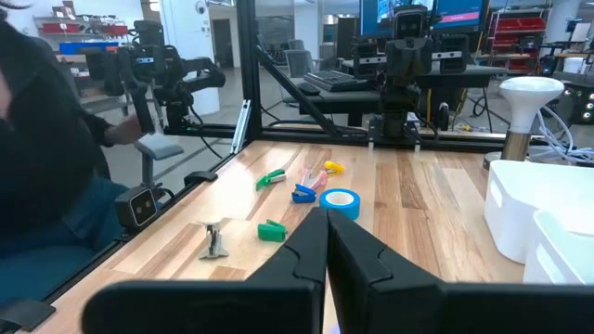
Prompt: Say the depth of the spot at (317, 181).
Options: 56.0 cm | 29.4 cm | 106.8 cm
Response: 56.0 cm

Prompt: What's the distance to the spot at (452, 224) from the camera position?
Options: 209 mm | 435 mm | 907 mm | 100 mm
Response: 435 mm

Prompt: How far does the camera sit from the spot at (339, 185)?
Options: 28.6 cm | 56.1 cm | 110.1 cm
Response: 56.1 cm

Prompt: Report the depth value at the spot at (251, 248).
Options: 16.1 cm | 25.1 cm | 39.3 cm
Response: 39.3 cm

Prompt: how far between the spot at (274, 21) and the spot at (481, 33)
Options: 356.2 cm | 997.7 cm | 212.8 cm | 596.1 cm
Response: 356.2 cm

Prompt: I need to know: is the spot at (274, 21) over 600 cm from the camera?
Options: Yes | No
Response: No

